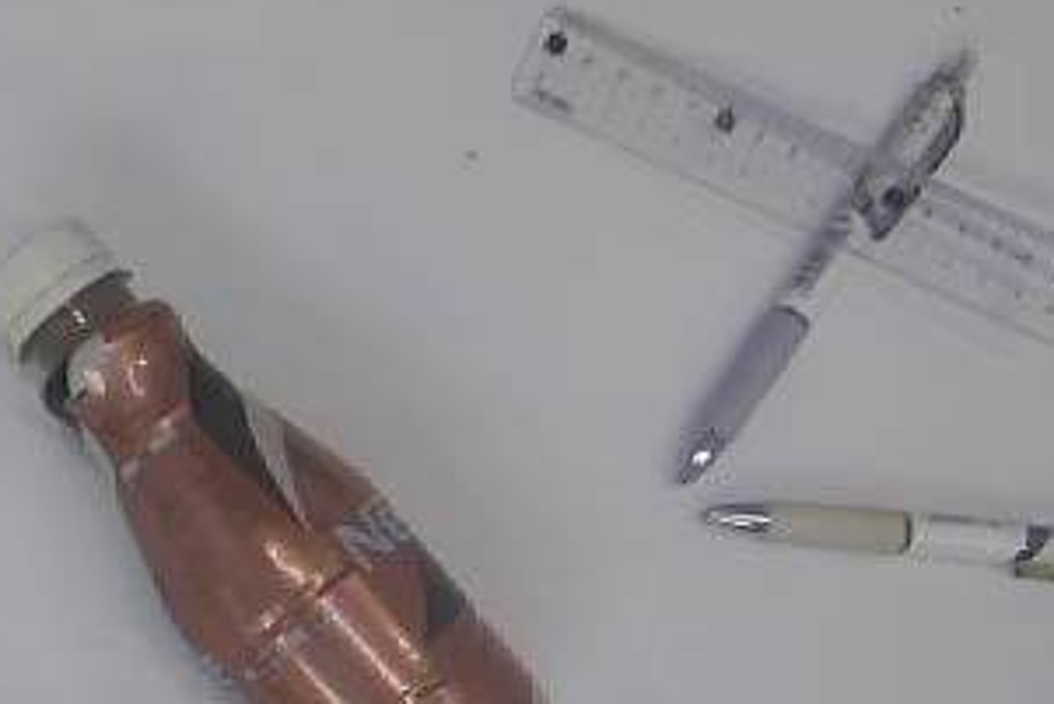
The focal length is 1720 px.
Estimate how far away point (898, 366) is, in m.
0.469
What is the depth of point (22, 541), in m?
0.422
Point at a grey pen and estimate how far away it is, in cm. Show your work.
Position in the image: (898, 166)
Endpoints: (676, 474), (973, 66)
Span in pixels = sqrt((973 - 676)^2 + (474 - 66)^2) = 505 px
Physical span: about 14.5 cm
Depth = focal length * physical span / span in pixels = 1720 * 14.5 / 505 = 49.4 cm
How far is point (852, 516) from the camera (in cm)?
45.4
